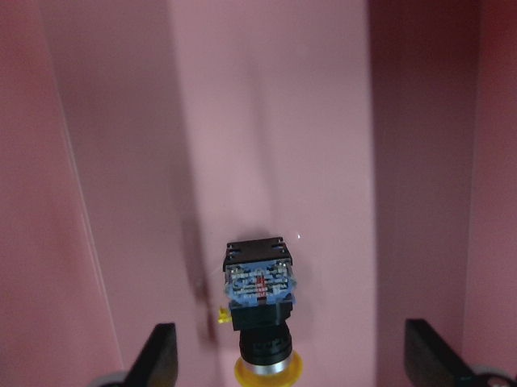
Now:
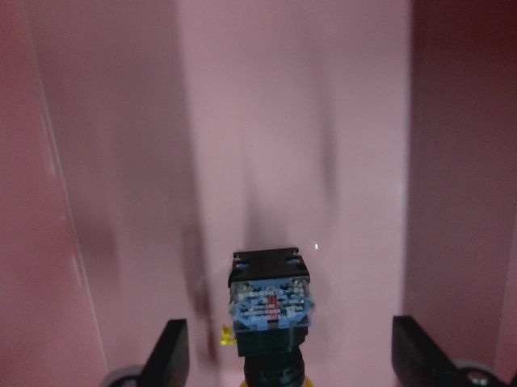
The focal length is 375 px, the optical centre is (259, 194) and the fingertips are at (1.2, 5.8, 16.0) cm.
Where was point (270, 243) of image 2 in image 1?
[258, 234]
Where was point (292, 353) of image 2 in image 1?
[280, 326]
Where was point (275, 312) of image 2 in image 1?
[263, 290]
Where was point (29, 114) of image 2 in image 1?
[50, 126]
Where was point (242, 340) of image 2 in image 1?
[236, 316]
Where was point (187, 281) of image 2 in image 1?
[187, 270]
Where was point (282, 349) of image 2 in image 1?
[270, 322]
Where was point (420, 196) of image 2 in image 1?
[385, 189]
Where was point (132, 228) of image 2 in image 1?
[139, 225]
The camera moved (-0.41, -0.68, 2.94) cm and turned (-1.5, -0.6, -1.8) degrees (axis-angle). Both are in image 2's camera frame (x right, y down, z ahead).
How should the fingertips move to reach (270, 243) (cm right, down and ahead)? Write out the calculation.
Same point in image 1: (258, 234)
Lens distortion: small
Without the rotation = (258, 234) rotated by (1.5, 0.6, 1.8) degrees = (261, 224)
Shift in y = 224 - 243 = -19 px
Pixels from centre = 224 - 194 = 30 px
Depth = (focal length * move down - pixels from centre * move ahead) / shift = (375 * (-0.68) - 30 * 2.94) / (-19) = (-255 - 88.2) / (-19) = -343.2 / (-19) = 18.1 cm
Right of the camera = (x - centre x) * depth / focal length = (270 - 259) * 18.1 / 375 = 0.5 cm
Down from the camera = (y - centre y) * depth / focal length = (243 - 194) * 18.1 / 375 = 2.4 cm
From the fingertips = (right, down, depth) - fingertips = (0.5, 2.4, 18.1) - (1.2, 5.8, 16.0) = (-0.7, -3.4, 2.1) cm
Is that point where the fingertips would close? no
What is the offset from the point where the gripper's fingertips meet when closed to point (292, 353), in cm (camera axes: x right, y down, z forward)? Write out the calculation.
Same point in image 1: (280, 326)
Lens distortion: small
Without the rotation = (280, 326) rotated by (1.5, 0.6, 1.8) degrees = (280, 316)
Shift in y = 316 - 353 = -37 px
Pixels from centre = 316 - 194 = 122 px
Depth = (focal length * move down - pixels from centre * move ahead) / shift = (375 * (-0.68) - 122 * 2.94) / (-37) = (-255 - 358.68) / (-37) = -613.68 / (-37) = 16.6 cm
Right of the camera = (x - centre x) * depth / focal length = (292 - 259) * 16.6 / 375 = 1.5 cm
Down from the camera = (y - centre y) * depth / focal length = (353 - 194) * 16.6 / 375 = 7.0 cm
From the fingertips = (right, down, depth) - fingertips = (1.5, 7.0, 16.6) - (1.2, 5.8, 16.0) = (0.3, 1.2, 0.6) cm
Is that point where the fingertips would close? maybe
